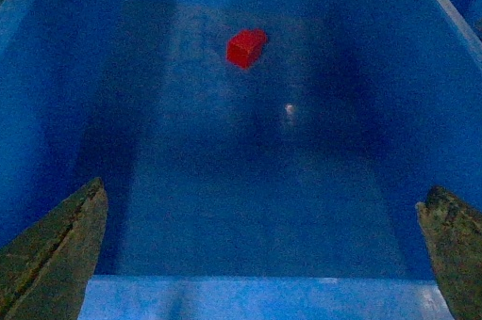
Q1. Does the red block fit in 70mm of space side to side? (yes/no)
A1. Yes

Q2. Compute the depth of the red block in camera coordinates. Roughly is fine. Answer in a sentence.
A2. The depth is 480mm.

